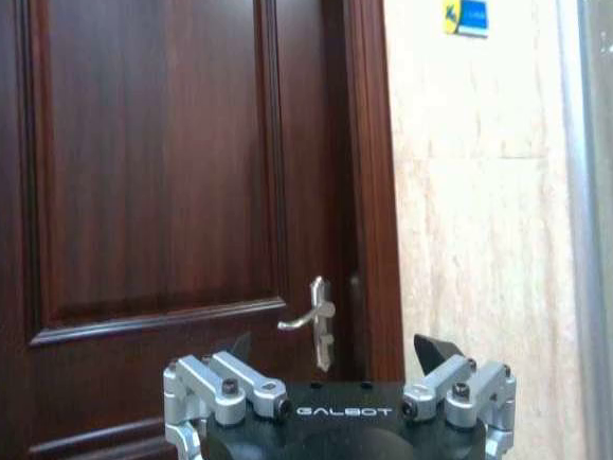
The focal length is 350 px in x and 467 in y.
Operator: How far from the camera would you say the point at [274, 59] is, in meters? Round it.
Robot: Looks like 0.72 meters.
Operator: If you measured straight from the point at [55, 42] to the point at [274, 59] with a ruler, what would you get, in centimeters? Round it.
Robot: 39 centimeters or so.
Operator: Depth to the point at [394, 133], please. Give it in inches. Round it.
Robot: 27 inches from the camera.
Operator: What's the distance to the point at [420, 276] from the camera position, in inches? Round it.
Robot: Somewhere near 27 inches.
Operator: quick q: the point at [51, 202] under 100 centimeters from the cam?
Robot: yes
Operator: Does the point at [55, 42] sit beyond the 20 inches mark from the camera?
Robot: yes
